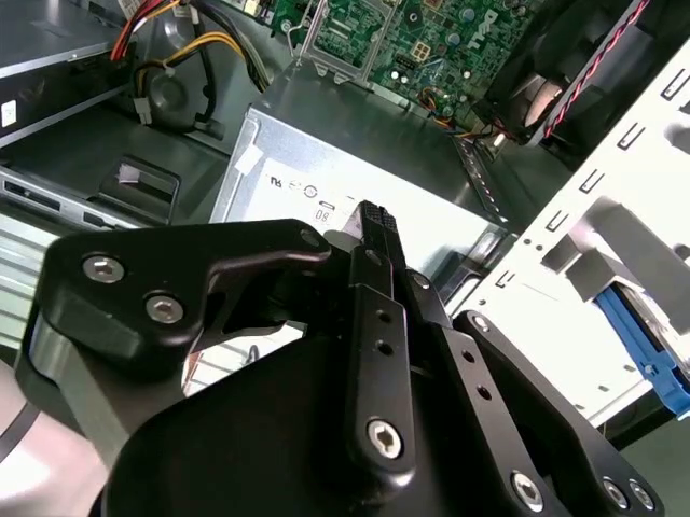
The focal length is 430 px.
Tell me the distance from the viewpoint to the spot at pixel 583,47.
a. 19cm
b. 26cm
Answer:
a. 19cm
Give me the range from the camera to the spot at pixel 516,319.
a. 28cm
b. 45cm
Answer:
b. 45cm
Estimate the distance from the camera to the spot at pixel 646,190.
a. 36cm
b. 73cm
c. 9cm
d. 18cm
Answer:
a. 36cm
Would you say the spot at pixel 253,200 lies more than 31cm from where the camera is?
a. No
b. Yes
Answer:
a. No
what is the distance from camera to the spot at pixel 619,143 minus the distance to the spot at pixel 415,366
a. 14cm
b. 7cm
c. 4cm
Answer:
b. 7cm
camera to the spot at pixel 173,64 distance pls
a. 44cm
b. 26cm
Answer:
b. 26cm
